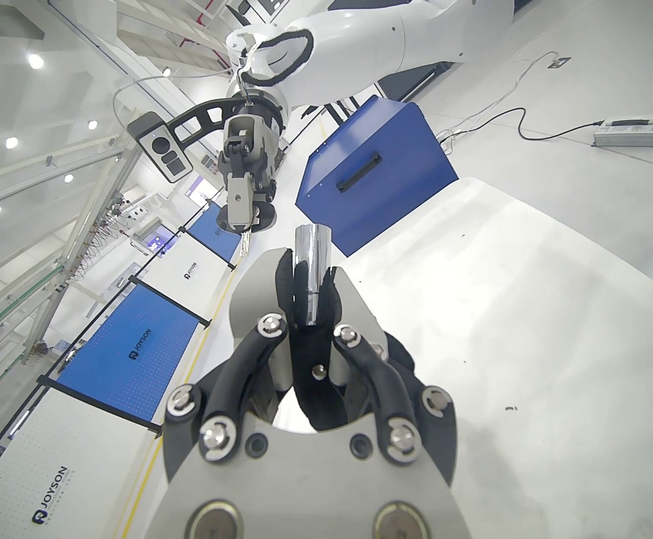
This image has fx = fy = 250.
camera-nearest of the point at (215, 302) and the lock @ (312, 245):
the lock @ (312, 245)
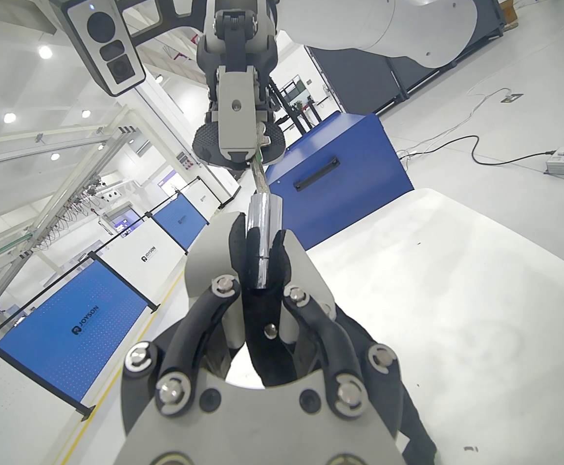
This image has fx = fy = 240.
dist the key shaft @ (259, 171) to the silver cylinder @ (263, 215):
0.03 m
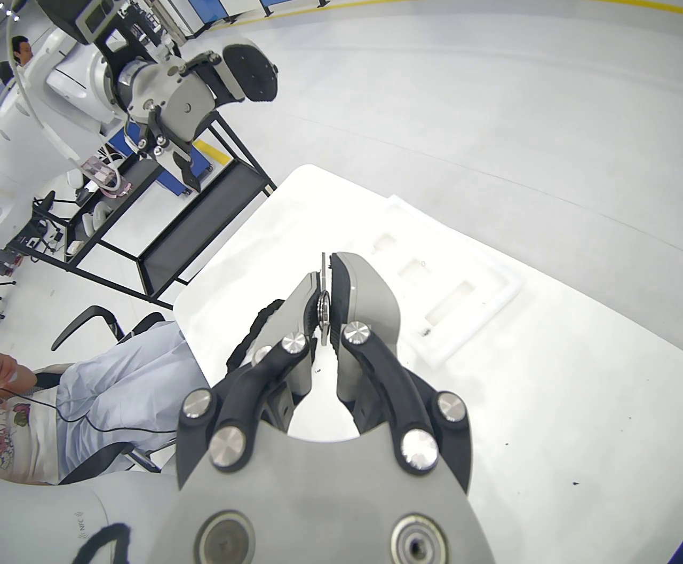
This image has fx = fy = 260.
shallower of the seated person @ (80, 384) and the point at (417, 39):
the seated person @ (80, 384)
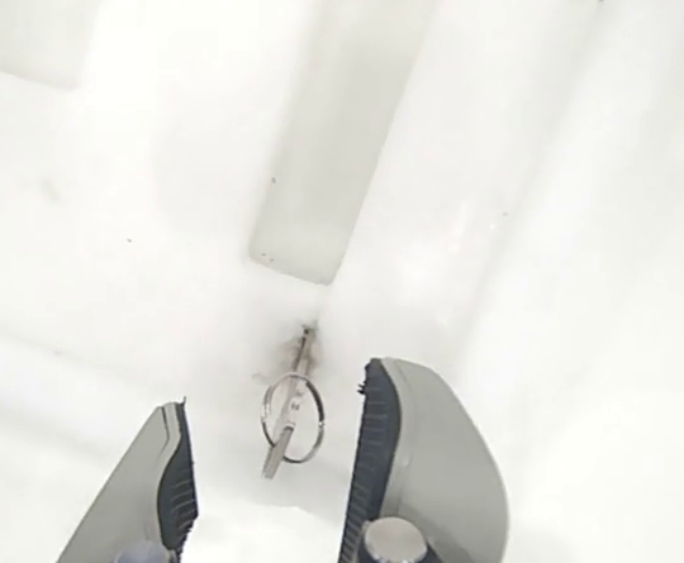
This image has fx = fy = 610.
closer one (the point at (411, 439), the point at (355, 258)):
the point at (411, 439)
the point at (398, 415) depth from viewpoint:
0.10 m
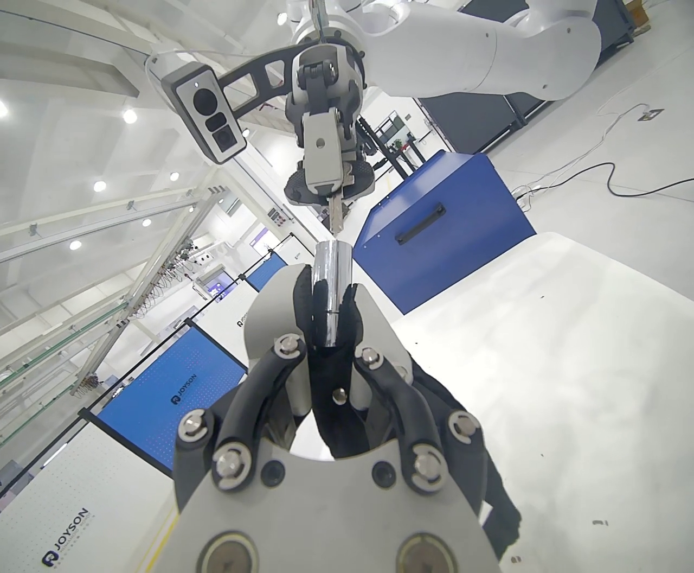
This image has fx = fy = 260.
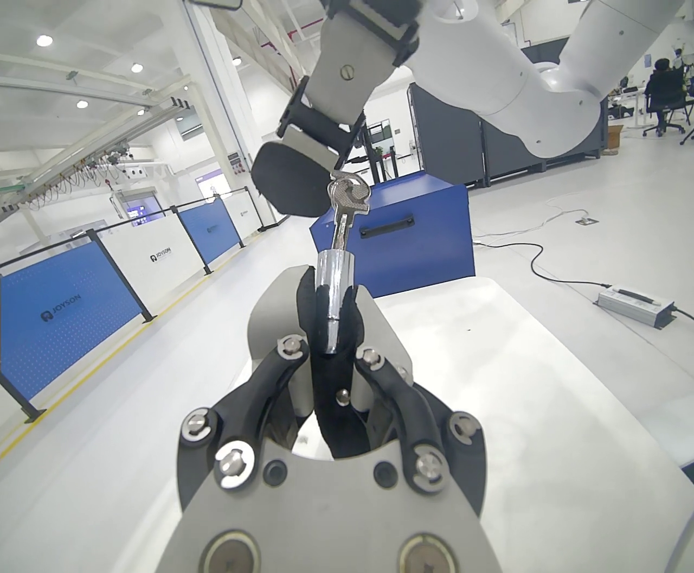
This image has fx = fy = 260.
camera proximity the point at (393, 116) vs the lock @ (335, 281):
the lock @ (335, 281)
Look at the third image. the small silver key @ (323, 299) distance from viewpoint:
0.11 m
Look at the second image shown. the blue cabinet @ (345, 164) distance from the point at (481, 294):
0.44 m
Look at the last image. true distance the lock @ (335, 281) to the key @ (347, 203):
0.05 m
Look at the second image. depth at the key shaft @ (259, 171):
0.14 m
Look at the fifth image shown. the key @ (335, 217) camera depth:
0.15 m
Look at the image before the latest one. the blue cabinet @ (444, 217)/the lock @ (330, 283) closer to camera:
the lock
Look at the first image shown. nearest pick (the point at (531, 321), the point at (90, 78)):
the point at (531, 321)
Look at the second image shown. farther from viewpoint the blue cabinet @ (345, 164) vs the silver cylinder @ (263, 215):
the blue cabinet
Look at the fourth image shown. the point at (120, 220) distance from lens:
0.15 m
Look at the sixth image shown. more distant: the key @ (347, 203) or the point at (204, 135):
the point at (204, 135)
